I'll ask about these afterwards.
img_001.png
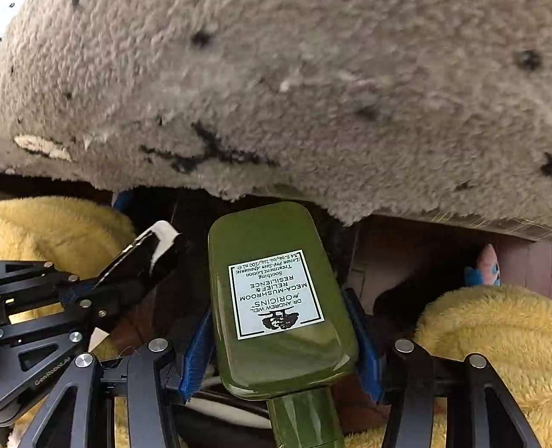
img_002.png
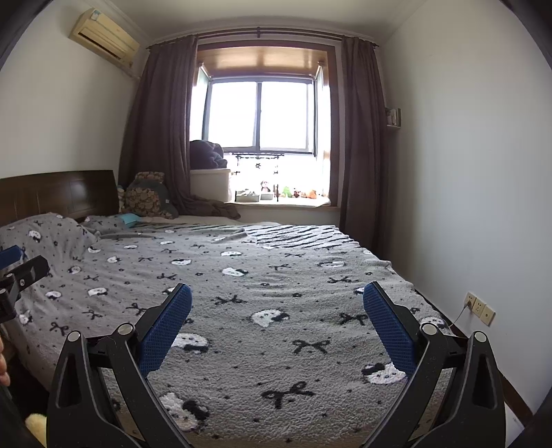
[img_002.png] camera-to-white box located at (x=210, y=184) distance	189 centimetres
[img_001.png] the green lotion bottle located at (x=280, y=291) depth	9 centimetres
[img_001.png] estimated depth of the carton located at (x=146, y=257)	18 centimetres
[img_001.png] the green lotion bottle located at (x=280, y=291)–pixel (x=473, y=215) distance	13 centimetres
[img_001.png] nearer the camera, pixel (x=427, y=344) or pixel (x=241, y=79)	Pixel (x=241, y=79)
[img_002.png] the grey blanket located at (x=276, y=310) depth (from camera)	55 centimetres
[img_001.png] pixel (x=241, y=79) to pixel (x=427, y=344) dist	30 centimetres
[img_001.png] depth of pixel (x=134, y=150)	16 centimetres
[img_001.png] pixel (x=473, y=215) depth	13 centimetres
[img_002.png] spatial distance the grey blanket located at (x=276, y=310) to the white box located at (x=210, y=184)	159 centimetres
